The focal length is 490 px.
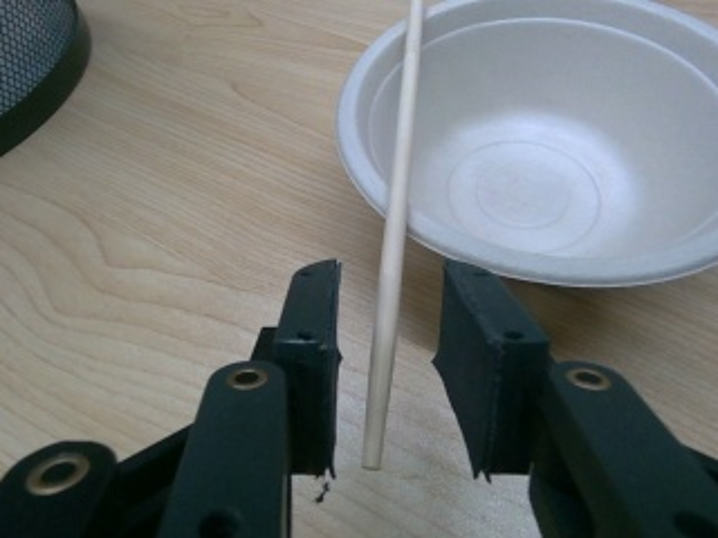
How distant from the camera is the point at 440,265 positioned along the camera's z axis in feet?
0.581

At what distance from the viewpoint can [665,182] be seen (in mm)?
170

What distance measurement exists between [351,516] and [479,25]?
0.177 meters

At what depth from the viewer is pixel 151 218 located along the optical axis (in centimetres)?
20.0

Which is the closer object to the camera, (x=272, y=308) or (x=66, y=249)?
(x=272, y=308)

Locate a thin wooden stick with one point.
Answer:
(398,169)

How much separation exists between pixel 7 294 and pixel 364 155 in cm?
15.1

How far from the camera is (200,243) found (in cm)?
19.1

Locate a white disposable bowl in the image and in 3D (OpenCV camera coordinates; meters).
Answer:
[593, 144], at (0.092, -0.049, 0.193)

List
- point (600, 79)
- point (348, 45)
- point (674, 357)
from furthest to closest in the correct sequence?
point (348, 45), point (600, 79), point (674, 357)

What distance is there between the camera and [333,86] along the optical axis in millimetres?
236

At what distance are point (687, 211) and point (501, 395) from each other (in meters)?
0.118

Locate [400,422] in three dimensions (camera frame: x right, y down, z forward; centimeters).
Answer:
(1.3, 4.7, 14.8)

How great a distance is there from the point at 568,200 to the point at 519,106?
0.045 metres

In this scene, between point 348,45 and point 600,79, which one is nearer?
point 600,79

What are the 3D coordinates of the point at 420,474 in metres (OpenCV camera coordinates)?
(0.018, 0.059, 0.140)

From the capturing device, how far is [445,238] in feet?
0.381

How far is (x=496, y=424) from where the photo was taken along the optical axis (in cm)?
7.6

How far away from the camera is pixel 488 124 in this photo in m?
0.201
